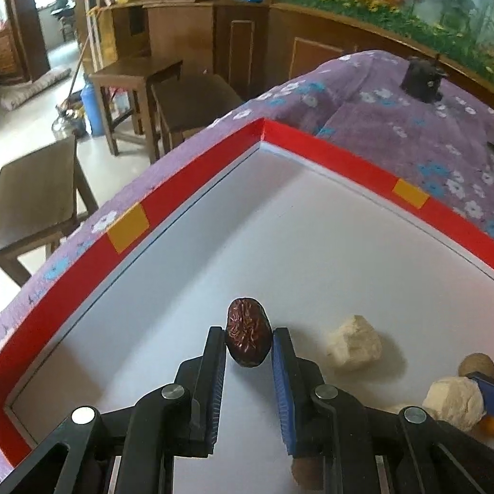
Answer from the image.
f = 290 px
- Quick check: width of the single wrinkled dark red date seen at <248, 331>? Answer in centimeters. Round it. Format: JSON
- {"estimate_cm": 2}
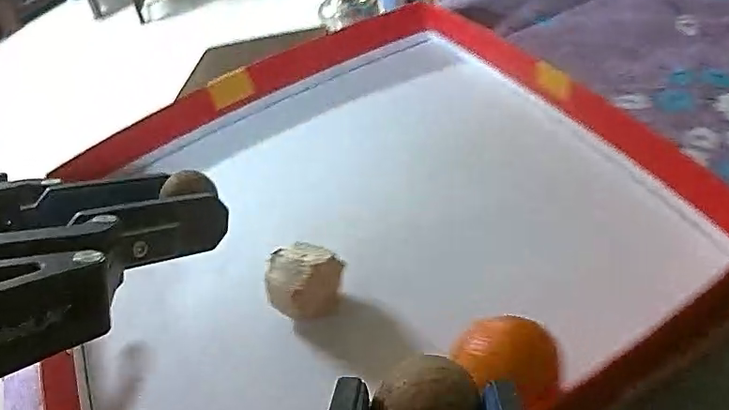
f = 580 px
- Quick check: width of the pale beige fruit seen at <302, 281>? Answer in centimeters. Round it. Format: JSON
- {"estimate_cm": 3}
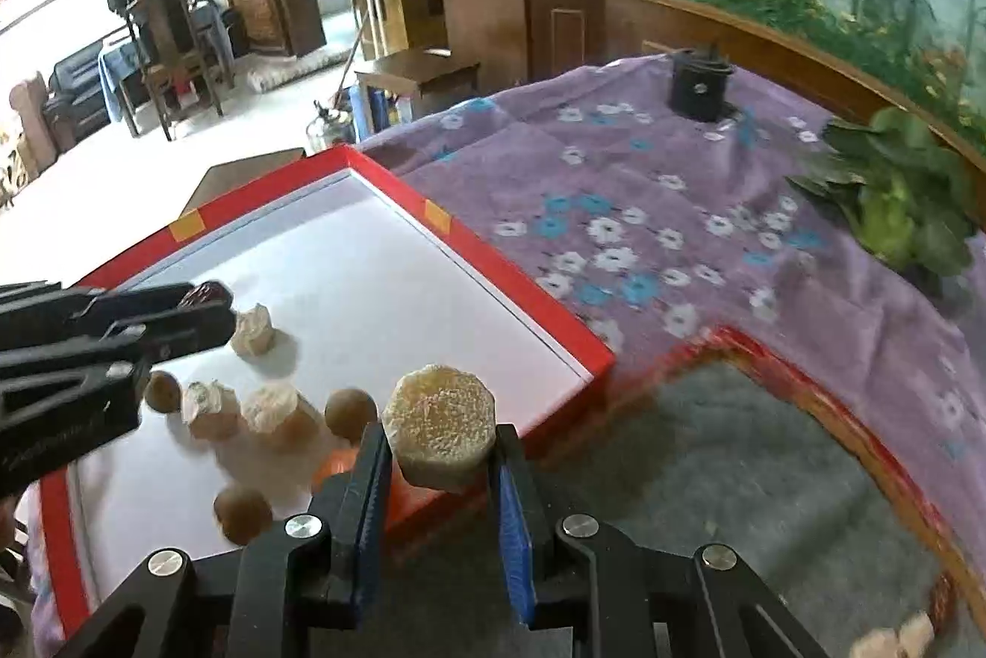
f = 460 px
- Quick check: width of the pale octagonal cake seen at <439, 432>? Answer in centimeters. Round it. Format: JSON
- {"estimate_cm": 3}
